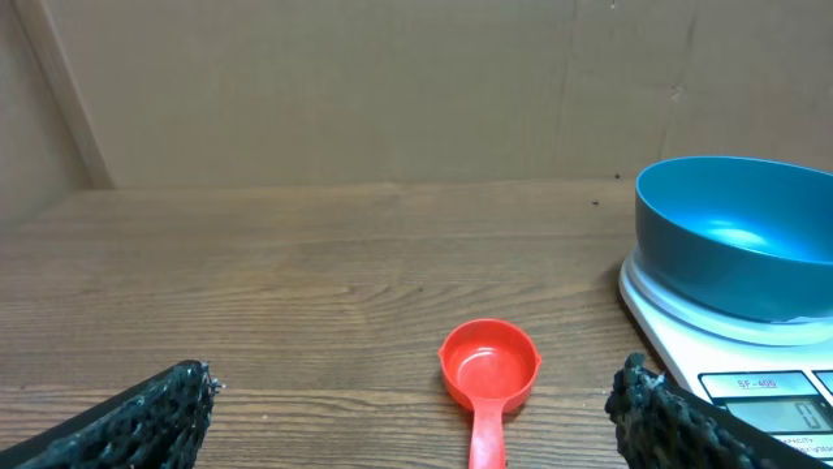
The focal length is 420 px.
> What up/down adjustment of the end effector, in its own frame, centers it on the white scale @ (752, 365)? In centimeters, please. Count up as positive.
-12.4
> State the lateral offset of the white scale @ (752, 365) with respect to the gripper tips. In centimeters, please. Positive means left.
-21.9
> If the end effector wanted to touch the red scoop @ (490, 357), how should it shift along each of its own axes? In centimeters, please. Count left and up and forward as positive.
-5.3, -14.2, 16.5
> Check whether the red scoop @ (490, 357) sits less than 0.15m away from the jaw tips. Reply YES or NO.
NO
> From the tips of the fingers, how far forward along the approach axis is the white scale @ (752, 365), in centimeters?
13.8
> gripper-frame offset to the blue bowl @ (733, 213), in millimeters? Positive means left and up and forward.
-279, -73, 271
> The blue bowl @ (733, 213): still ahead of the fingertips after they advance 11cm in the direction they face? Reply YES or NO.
YES
